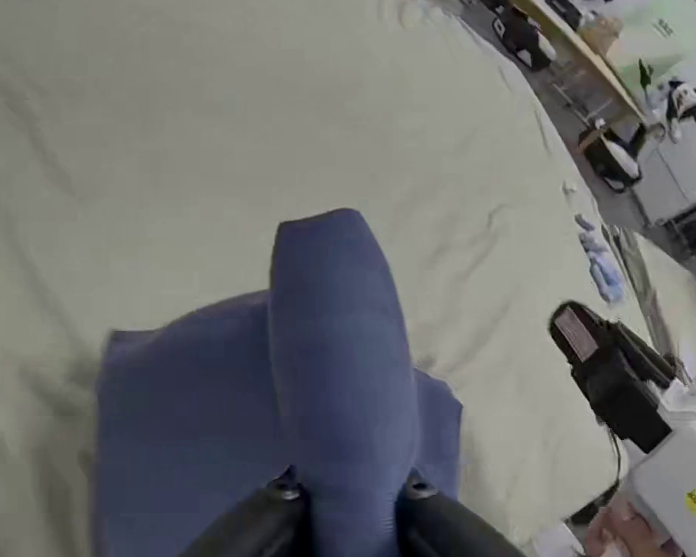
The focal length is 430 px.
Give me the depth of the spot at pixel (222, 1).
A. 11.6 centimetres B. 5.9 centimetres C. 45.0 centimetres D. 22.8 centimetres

C

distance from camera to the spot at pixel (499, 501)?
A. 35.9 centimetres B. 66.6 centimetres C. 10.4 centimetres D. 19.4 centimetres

A

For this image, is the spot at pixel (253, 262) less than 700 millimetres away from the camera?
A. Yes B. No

A

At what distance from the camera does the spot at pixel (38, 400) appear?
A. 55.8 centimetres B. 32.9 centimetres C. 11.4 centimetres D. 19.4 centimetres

D

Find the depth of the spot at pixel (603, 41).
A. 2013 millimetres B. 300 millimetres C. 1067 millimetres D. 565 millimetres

A

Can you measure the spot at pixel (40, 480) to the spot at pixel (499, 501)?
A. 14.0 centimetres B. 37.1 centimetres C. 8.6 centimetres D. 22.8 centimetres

B

